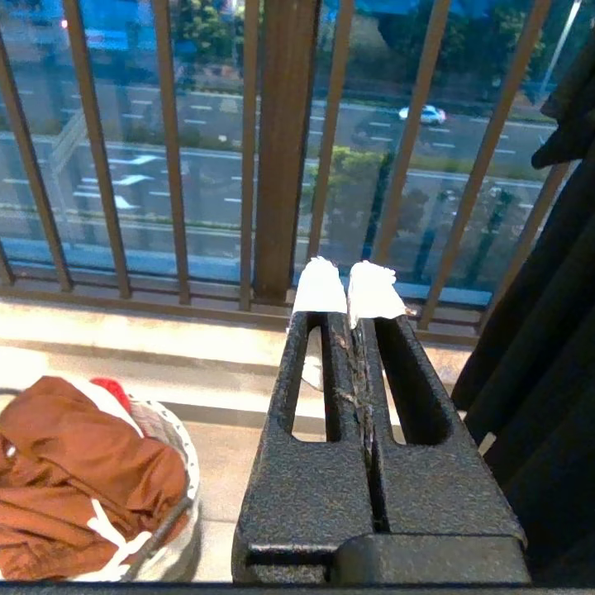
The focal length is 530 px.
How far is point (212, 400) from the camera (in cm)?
128.1
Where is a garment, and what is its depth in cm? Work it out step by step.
Location: (66, 463)
Endpoints: (6, 406), (114, 554)
Span in the image = sqrt((114 - 6)**2 + (554 - 406)**2) = 183 px
Actual span ~ 28.2 cm
Distance = focal length * actual span / span in the image = 530 * 28.2 / 183 = 81.7 cm
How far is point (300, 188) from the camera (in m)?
0.975
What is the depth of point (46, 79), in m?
0.851
